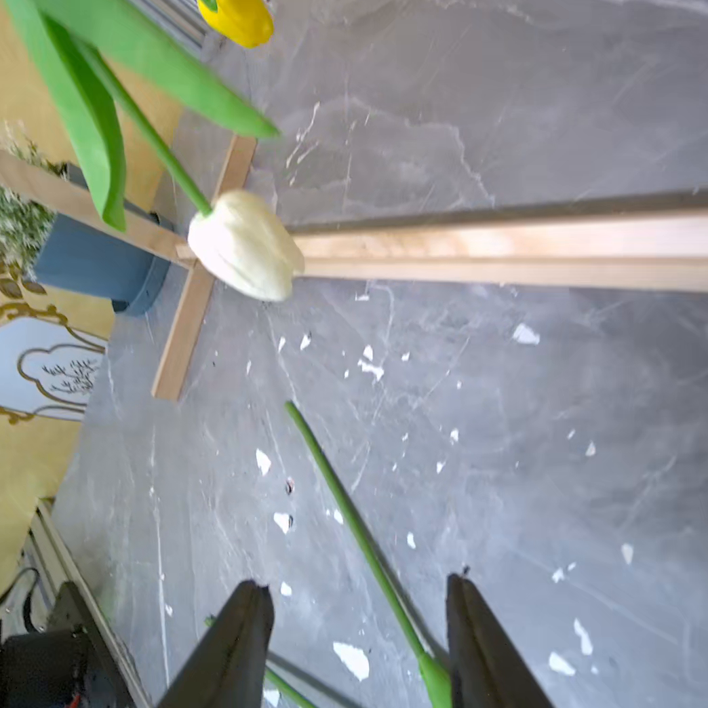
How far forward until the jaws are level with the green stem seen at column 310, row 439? The forward distance from the fingertips along the approach axis to the green stem seen at column 310, row 439 is 185 mm.
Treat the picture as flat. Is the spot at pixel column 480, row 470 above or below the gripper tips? In the picture, the spot at pixel column 480, row 470 is above the gripper tips.
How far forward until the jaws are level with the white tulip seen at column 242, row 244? The forward distance from the fingertips along the approach axis to the white tulip seen at column 242, row 244 is 138 mm.
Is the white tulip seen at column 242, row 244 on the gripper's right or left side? In this image, the white tulip seen at column 242, row 244 sits on the gripper's left.
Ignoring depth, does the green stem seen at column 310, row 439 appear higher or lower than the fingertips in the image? In the image, the green stem seen at column 310, row 439 appears higher than the fingertips.
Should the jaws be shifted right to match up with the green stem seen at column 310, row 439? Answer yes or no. No.
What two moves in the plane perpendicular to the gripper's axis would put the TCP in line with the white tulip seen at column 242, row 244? The alignment correction needed for the white tulip seen at column 242, row 244 in the gripper's own frame is 47 mm left and 33 mm up.
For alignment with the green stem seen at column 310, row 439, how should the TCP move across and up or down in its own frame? Aligning the claw with the green stem seen at column 310, row 439 in the end effector's frame takes 25 mm left and 103 mm down.
